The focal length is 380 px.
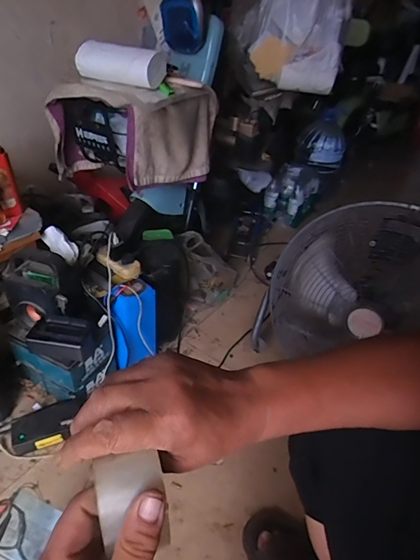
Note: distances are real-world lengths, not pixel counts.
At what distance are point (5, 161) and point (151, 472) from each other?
790 mm

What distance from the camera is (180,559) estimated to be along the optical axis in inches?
28.69

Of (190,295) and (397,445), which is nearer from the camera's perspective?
(397,445)

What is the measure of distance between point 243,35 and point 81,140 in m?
0.601

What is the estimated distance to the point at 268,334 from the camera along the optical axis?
44.26 inches

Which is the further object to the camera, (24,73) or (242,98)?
(242,98)

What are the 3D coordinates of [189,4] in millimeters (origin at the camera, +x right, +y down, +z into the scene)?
(-51, -689, 950)

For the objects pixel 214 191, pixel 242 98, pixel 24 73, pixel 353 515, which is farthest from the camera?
pixel 242 98

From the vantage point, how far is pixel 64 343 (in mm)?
819

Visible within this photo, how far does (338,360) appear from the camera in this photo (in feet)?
1.186

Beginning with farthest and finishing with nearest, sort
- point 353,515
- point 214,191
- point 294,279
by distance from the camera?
point 214,191 > point 294,279 > point 353,515

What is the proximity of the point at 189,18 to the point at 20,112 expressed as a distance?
0.554 meters

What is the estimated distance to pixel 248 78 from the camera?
3.940ft

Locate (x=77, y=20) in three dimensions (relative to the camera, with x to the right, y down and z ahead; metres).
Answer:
(-0.419, -0.821, 1.205)

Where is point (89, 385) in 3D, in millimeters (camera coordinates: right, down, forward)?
(-312, 272, 983)

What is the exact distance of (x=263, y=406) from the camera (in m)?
0.318

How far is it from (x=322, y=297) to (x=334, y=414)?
574 millimetres

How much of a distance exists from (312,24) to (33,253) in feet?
3.037

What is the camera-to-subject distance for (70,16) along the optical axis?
118.2 cm

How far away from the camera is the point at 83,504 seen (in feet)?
0.847

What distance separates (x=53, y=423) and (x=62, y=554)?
2.391 feet

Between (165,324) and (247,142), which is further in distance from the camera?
(247,142)

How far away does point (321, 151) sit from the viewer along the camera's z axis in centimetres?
205.3
